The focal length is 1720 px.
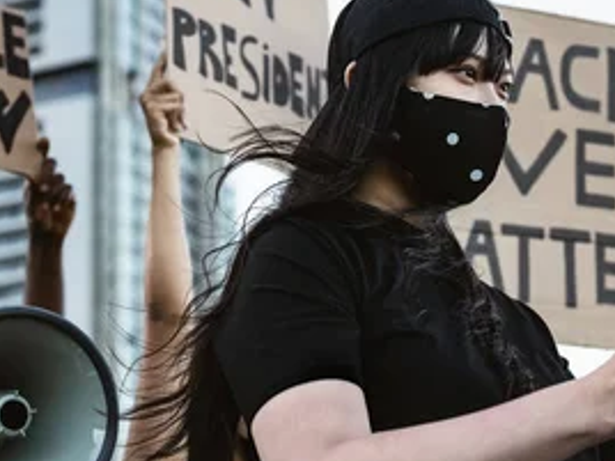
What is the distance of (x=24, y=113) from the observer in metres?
4.27

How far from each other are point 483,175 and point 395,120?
5.3 inches

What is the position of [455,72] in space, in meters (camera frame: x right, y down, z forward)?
(0.19, -0.20, 2.23)

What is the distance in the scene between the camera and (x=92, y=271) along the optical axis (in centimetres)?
6332

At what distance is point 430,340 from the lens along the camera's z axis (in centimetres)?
206

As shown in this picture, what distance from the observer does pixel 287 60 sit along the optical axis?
13.9 ft

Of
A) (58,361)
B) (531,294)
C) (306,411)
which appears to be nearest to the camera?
(306,411)

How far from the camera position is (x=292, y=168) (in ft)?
7.62

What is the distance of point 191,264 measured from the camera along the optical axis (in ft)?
12.1

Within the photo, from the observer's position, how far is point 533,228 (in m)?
3.92

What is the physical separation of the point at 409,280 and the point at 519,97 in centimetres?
207

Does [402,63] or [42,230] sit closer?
[402,63]

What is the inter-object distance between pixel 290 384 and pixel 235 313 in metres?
0.17

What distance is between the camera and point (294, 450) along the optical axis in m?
1.86

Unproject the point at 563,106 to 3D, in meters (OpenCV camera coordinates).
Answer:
(0.61, -0.30, 4.14)

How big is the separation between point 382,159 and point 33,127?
2.17 meters

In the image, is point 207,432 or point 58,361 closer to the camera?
point 207,432

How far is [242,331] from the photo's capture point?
79.0 inches

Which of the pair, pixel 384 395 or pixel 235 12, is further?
pixel 235 12

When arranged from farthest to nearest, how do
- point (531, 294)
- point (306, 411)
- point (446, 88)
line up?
point (531, 294) → point (446, 88) → point (306, 411)

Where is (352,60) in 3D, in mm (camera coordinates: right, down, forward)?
(59, -225, 2283)

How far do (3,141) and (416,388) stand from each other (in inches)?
93.2

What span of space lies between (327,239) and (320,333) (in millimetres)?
177
